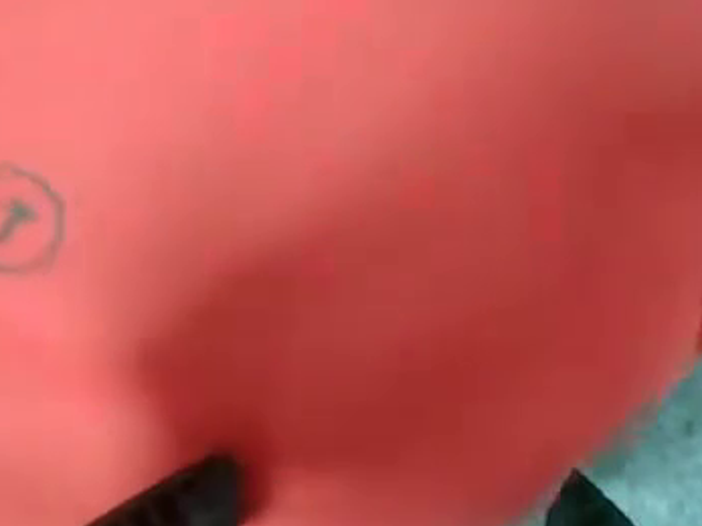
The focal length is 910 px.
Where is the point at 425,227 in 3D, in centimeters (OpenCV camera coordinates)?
(1.0, -0.4, 11.8)

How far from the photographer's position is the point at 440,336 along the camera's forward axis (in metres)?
0.12

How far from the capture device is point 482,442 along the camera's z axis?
0.405ft

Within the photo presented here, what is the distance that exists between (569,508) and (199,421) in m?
0.05

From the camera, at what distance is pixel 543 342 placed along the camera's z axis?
0.12 meters

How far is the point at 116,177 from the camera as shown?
0.422ft

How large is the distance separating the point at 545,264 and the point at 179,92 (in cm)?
5.4

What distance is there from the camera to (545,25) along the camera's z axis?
11.5cm

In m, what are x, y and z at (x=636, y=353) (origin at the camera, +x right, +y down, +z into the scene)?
(0.038, 0.012, 0.124)

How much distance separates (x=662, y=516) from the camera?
0.13 metres

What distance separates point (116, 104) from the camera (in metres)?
0.13

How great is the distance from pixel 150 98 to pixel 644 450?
0.08 m

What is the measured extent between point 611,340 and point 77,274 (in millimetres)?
75

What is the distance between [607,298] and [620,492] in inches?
1.14

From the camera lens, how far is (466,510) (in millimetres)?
128

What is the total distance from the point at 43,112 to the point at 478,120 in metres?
0.06

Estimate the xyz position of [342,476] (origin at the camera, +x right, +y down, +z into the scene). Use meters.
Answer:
(-0.001, 0.030, 0.128)

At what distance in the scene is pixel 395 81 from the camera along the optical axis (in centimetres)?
11.7
